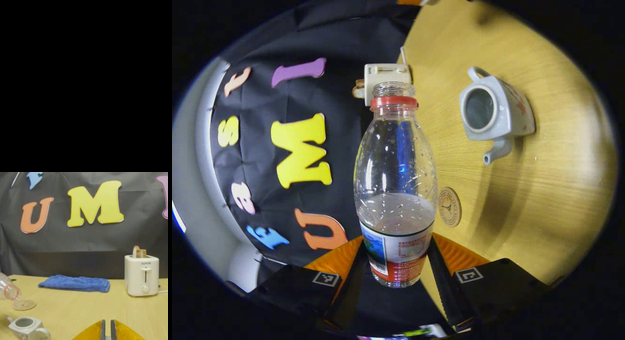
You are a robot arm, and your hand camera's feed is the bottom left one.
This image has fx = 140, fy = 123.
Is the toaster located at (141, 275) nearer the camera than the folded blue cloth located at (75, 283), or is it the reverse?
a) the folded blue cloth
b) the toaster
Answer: b) the toaster
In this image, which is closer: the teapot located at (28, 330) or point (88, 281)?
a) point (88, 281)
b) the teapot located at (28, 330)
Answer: b) the teapot located at (28, 330)
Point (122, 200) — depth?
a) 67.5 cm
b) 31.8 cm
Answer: a) 67.5 cm
